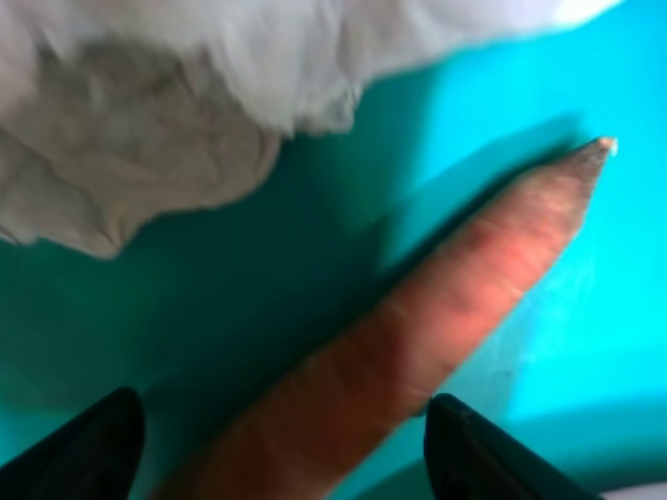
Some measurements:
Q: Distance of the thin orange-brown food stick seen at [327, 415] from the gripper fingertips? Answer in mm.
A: 11 millimeters
